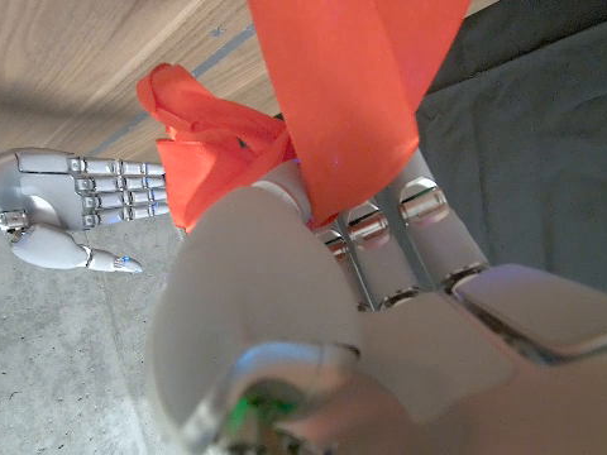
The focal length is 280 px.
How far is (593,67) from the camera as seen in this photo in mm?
498

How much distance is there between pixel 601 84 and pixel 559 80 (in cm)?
5.2

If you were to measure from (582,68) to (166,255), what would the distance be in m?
1.05

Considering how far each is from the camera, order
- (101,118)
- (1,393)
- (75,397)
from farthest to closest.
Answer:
(75,397) → (1,393) → (101,118)

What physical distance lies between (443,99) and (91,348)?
96.4cm

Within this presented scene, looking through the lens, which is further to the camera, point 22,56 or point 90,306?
point 90,306

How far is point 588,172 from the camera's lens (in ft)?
1.73

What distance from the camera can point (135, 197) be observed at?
372 millimetres

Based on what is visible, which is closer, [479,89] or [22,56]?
[22,56]

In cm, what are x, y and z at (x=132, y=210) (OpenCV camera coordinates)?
(-23.9, -2.2, 37.0)

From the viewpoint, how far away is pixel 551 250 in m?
0.57

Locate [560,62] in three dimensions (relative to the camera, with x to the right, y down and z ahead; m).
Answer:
(0.414, -0.245, 0.510)

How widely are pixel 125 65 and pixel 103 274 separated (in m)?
0.61

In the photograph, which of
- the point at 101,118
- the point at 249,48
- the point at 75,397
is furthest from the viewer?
the point at 75,397

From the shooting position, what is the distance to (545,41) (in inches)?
20.16

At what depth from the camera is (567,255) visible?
0.56 metres

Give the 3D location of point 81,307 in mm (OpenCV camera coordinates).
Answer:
(-572, 190, 662)

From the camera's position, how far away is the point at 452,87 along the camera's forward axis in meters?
0.57

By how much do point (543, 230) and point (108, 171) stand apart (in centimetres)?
73.4

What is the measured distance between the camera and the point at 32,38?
0.820 feet

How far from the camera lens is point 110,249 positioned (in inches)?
29.70

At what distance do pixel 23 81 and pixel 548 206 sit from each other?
81.1 centimetres
